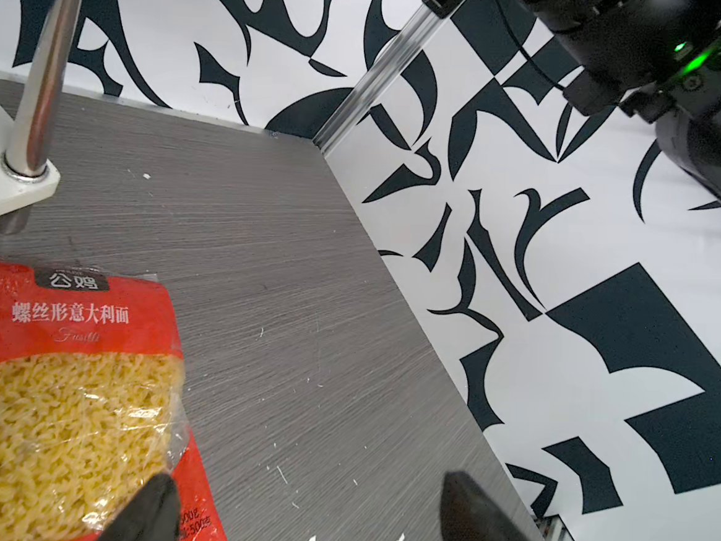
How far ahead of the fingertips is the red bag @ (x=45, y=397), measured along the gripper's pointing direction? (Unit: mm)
around 136 mm
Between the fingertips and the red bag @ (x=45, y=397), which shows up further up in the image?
the red bag @ (x=45, y=397)
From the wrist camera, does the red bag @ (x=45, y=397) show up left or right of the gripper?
left
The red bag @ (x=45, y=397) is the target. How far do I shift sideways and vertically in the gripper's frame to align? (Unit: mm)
162 mm to the left, then 100 mm down
